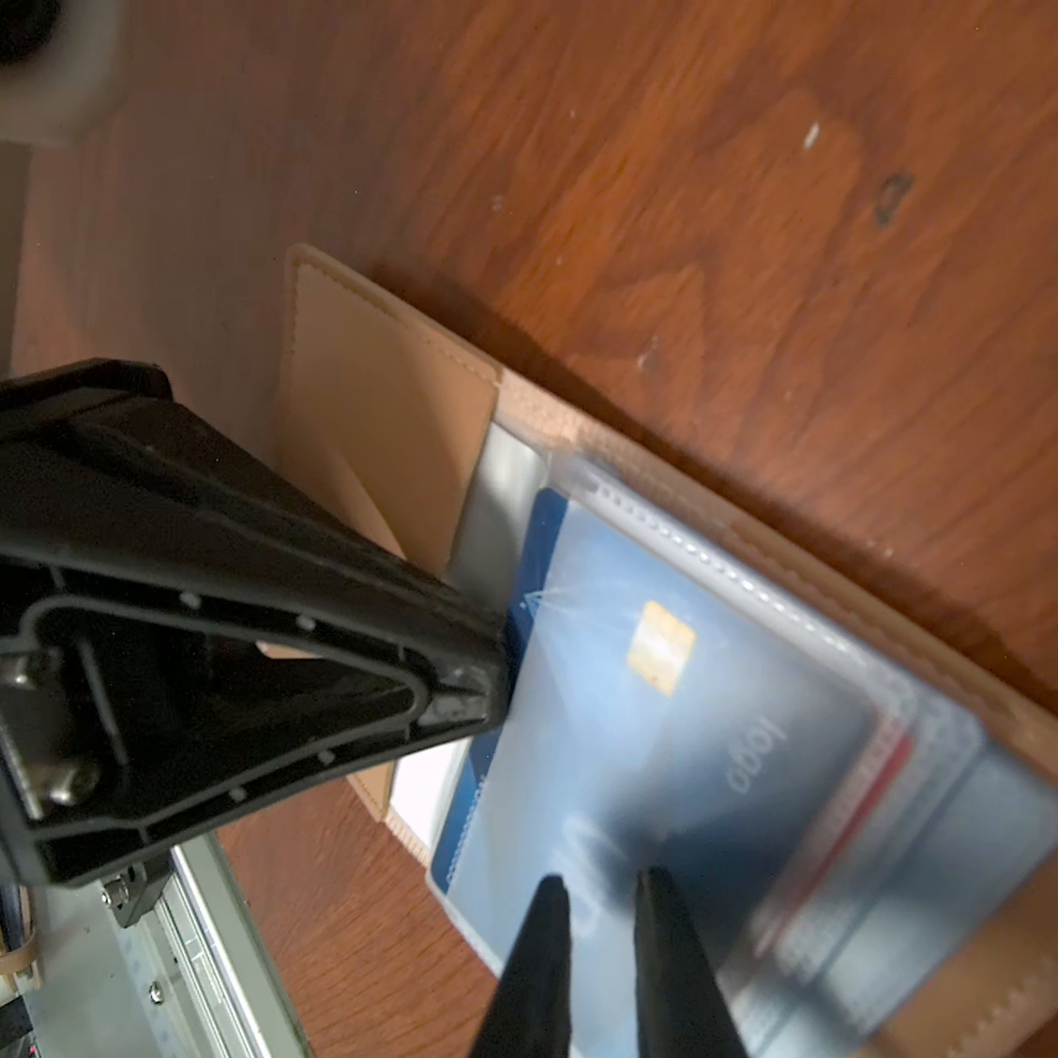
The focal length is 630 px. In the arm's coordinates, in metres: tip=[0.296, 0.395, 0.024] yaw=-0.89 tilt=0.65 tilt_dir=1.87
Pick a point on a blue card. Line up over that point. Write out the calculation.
Blue card: pixel (667, 742)
Spot straight below the gripper: (645, 858)
Gap right in the image ≈ 0.003 m
Gap up in the image ≈ 0.021 m
Image right, in the arm's axes = (cos(yaw), sin(yaw)) = (cos(-0.89), sin(-0.89)) = (0.629, -0.777)
Image up, in the arm's axes = (-sin(yaw), cos(yaw)) = (0.777, 0.629)
Move = gap right × image right + gap up × image up = 0.003 × (0.629, -0.777) + 0.021 × (0.777, 0.629) = (0.018, 0.011) m
Goal = tip + move = (0.296, 0.395) + (0.018, 0.011) = (0.314, 0.406) m
Distance to move = √(0.018² + 0.011²) = 0.021 m
Lined up to begin with (within 0.02 m)? 0.021 ≥ 0.02, so no
